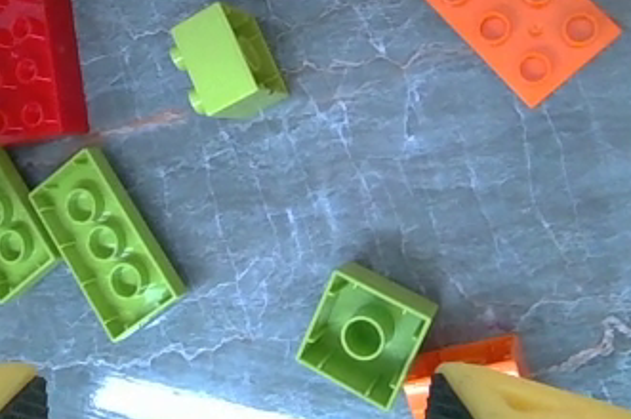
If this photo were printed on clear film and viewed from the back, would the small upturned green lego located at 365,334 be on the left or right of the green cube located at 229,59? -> left
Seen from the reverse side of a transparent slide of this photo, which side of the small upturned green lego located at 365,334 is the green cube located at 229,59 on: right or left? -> right
